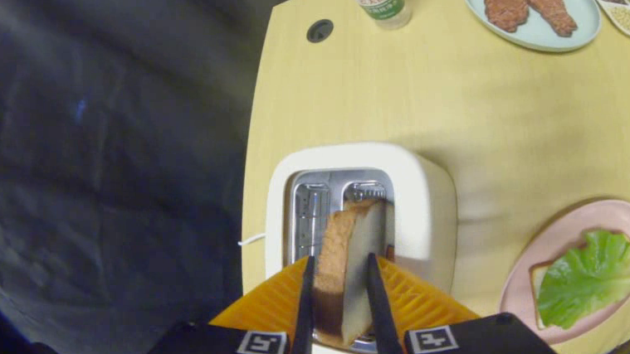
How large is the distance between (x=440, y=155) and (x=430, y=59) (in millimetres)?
148

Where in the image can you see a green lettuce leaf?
[588, 275]

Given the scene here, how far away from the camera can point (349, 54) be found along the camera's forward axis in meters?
0.372

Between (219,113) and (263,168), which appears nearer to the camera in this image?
(263,168)

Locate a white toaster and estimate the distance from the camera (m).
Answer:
(422,205), 0.136 m

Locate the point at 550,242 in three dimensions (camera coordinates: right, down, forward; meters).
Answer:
(0.233, 0.084, 0.190)

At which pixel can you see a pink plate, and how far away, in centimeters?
(552, 244), 19.0 centimeters

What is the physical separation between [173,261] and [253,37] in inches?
26.25

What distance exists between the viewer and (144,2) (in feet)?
1.183

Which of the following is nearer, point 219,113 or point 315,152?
point 315,152

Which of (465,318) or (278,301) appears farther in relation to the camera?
(278,301)

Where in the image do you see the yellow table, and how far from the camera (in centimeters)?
[468,104], 26.9 centimeters

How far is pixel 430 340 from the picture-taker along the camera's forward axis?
6.4 centimetres

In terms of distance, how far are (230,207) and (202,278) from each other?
0.250m

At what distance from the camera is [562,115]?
0.201 m

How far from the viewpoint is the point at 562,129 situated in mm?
202

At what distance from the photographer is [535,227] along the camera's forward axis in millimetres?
216

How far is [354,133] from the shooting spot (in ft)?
1.166

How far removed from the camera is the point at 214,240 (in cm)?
67.6

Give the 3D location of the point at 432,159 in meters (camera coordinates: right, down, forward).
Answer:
(0.135, -0.022, 0.292)

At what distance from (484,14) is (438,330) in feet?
1.269
